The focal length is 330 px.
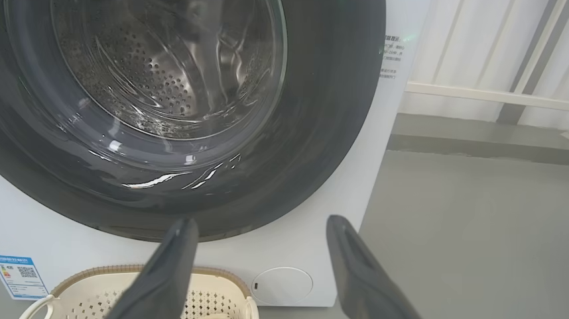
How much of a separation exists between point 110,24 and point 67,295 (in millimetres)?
365

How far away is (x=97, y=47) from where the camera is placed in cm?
37.9

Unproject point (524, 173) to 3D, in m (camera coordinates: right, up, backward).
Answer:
(0.870, -0.050, -1.213)

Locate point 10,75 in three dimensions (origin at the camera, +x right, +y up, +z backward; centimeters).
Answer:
(-29.1, 9.0, -33.3)

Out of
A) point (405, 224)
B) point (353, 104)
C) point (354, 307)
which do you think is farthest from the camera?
point (405, 224)

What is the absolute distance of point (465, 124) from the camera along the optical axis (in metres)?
1.41

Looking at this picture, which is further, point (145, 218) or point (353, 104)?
point (145, 218)

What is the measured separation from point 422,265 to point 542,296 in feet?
0.83

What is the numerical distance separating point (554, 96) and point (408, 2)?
133.7 cm

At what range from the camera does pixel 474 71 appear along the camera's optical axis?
124.2 cm

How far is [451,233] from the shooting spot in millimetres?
851

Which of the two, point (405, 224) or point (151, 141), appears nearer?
point (151, 141)

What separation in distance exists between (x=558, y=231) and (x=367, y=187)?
0.80 m

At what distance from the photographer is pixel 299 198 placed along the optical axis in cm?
39.8

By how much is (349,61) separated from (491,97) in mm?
1222

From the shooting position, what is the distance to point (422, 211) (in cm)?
92.5

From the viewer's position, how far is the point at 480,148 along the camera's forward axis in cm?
129.3

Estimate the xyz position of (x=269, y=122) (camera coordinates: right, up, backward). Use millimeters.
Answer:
(-18, 42, -385)

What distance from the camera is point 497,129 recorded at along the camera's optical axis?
140.0 centimetres

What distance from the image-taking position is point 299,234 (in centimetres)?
48.7

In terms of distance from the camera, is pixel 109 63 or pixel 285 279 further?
pixel 285 279

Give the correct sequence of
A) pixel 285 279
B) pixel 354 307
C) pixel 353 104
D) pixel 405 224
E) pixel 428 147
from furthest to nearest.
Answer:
pixel 428 147, pixel 405 224, pixel 285 279, pixel 353 104, pixel 354 307

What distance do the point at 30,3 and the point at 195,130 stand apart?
0.709 ft
